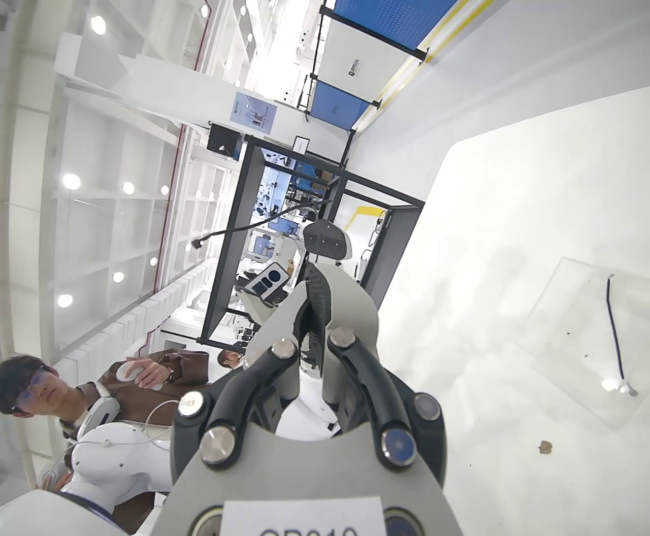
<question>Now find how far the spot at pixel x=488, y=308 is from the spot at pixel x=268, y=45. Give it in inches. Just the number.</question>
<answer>234.0</answer>
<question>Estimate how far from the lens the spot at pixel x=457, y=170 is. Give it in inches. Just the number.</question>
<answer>17.7</answer>
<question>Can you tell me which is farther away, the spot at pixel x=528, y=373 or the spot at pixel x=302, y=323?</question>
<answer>spot at pixel x=528, y=373</answer>
